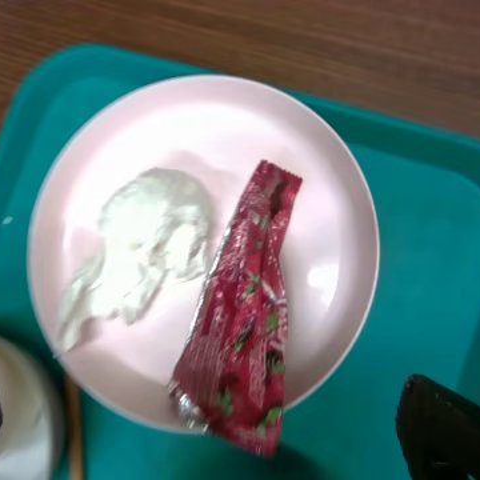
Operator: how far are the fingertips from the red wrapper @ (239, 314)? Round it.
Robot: roughly 0.12 meters
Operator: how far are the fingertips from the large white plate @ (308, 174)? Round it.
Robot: roughly 0.16 meters
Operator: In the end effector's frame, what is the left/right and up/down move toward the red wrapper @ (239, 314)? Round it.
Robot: right by 0.02 meters, then down by 0.05 meters
